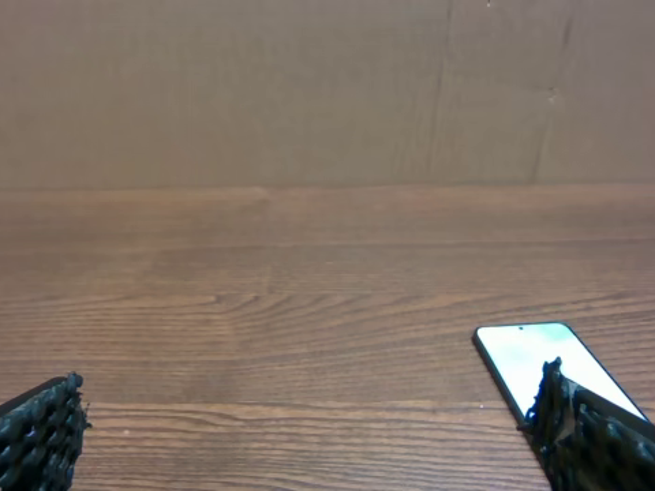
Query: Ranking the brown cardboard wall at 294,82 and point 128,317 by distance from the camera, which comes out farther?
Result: the brown cardboard wall at 294,82
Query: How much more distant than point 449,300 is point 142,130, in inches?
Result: 6.8 in
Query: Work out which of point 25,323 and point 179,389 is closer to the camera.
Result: point 179,389
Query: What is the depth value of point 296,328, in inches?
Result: 14.4 in
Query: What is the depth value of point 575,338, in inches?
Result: 13.7 in
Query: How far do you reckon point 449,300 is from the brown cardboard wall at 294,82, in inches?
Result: 13.0 in
